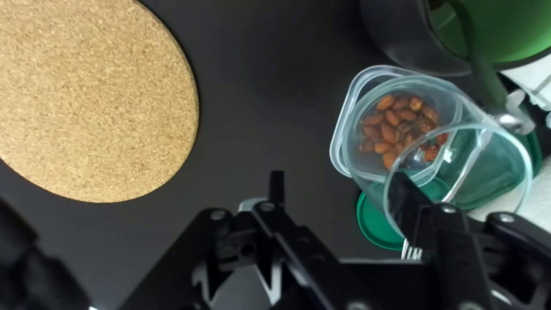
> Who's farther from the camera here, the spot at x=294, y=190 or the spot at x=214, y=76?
The spot at x=294, y=190.
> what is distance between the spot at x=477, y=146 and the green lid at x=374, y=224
Roughly 0.115 m.
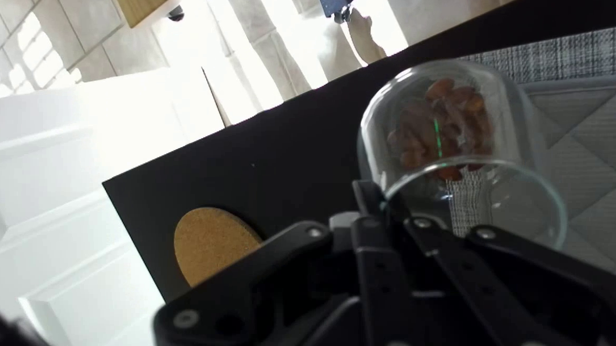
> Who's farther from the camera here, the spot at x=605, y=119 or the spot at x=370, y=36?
The spot at x=370, y=36.
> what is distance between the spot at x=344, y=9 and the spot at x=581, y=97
Roughly 0.814 m.
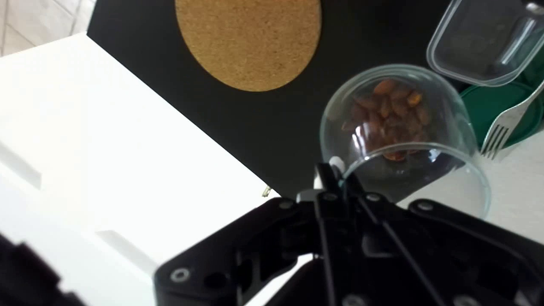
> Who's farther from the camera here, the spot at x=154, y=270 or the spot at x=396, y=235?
The spot at x=154, y=270.
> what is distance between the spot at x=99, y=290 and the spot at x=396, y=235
Roughly 0.889 m.
